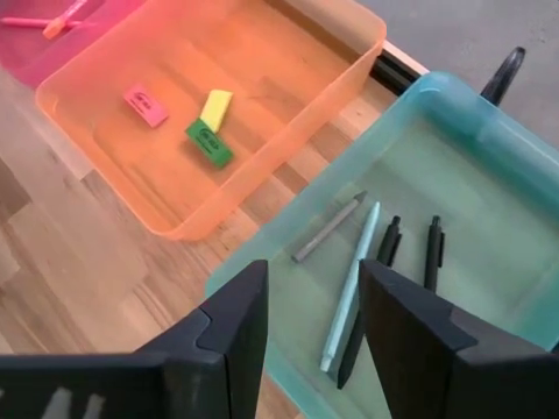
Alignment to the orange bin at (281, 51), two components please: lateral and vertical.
Just 0.013 metres left and 0.073 metres up.
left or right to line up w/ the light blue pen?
Right, as far as I can tell.
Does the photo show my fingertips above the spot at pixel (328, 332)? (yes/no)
Yes.
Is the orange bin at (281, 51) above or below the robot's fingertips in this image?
In the image, the orange bin at (281, 51) is above the robot's fingertips.
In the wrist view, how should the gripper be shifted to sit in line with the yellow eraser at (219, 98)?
Needs 0.074 metres left and 0.029 metres up to point at the yellow eraser at (219, 98).
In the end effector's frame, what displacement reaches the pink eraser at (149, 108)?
Travel 0.144 metres left, 0.019 metres up and 0.289 metres forward.
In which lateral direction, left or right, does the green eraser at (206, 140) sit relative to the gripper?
Left, I think.
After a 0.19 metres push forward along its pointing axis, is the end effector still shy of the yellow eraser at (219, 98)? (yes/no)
yes
